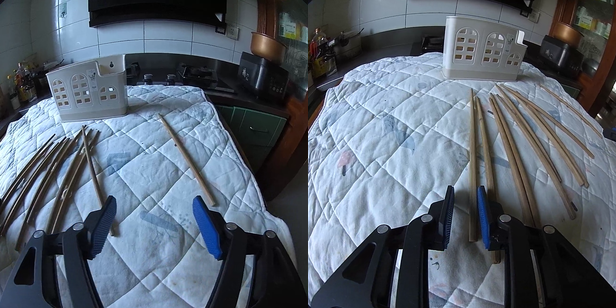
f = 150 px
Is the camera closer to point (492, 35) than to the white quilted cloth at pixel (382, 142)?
No.
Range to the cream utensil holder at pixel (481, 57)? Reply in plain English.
Roughly 10.1 inches from the viewpoint.
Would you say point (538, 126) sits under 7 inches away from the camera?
No.
